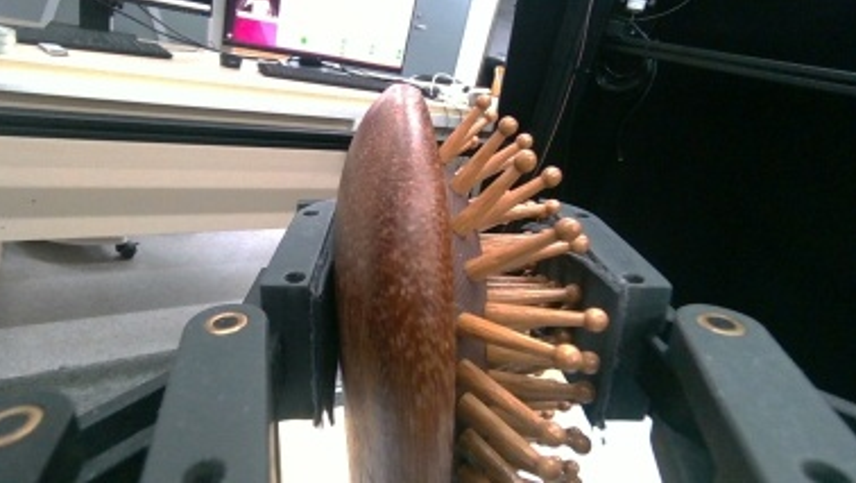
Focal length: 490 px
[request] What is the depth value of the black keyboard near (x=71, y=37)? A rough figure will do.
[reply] 1258 mm
